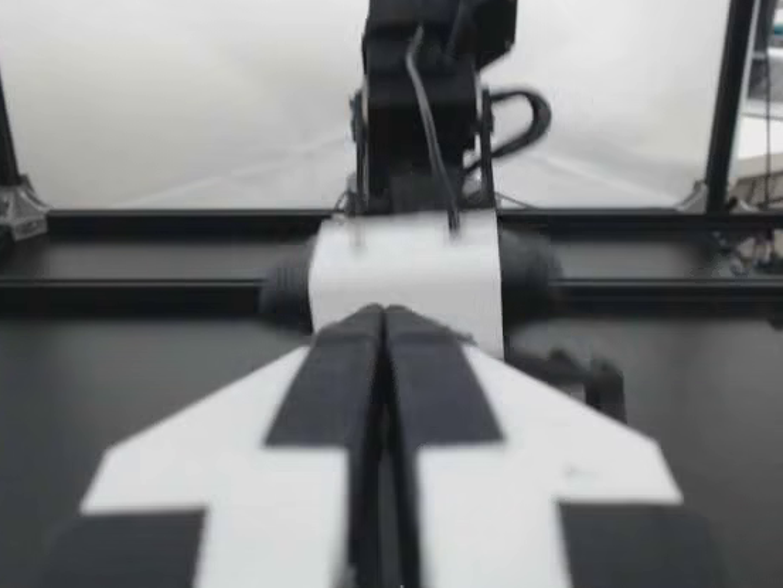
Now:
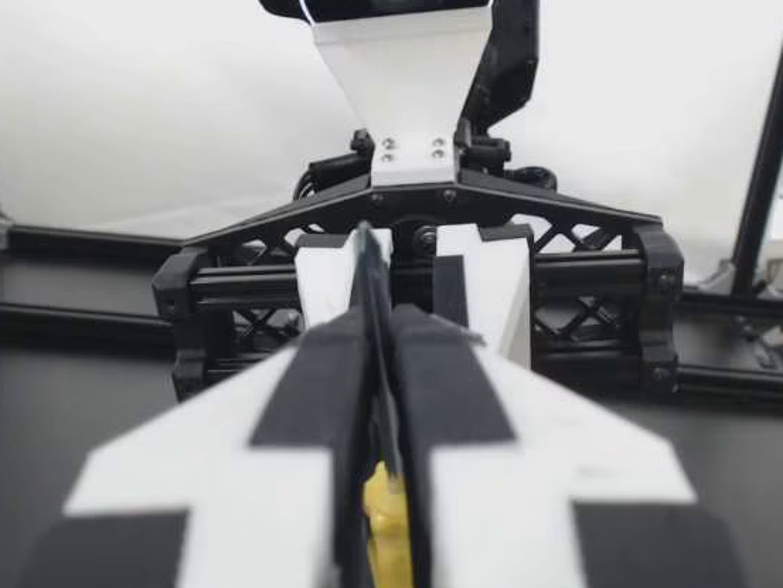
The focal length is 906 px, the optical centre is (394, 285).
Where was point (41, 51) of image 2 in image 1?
[58, 49]
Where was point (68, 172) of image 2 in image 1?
[93, 156]
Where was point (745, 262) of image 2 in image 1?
[716, 182]
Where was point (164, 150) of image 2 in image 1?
[178, 128]
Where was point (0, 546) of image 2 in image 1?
[84, 478]
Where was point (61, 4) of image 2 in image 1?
[71, 4]
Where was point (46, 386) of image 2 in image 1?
[101, 347]
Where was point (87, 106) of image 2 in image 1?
[104, 95]
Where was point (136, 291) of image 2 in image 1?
[167, 258]
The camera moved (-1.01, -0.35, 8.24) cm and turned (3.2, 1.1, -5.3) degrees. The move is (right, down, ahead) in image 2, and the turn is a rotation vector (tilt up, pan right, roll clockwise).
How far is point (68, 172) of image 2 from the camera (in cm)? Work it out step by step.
Same point in image 1: (93, 156)
Lens distortion: small
Without the rotation = (93, 156) rotated by (-3.2, -1.1, 5.3) degrees = (87, 179)
Disparity in x = 87 - 68 = 19 px
Pixels from centre = 87 - 394 = -307 px
Depth = (focal length * move right - pixels from centre * move ahead) / disparity = (906 * (-1.01) - (-307) * 8.24) / 19 = (-915.06 - (-2529.68)) / 19 = 1614.62 / 19 = 85.0 cm
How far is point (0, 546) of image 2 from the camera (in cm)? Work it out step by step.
Same point in image 1: (84, 478)
Lens distortion: small
Without the rotation = (84, 478) rotated by (-3.2, -1.1, 5.3) degrees = (41, 502)
Disparity in y = 502 - 546 = -44 px
Pixels from centre = 502 - 285 = 217 px
Depth = (focal length * move down - pixels from centre * move ahead) / disparity = (906 * (-0.35) - 217 * 8.24) / (-44) = (-317.1 - 1788.08) / (-44) = -2105.18 / (-44) = 47.8 cm
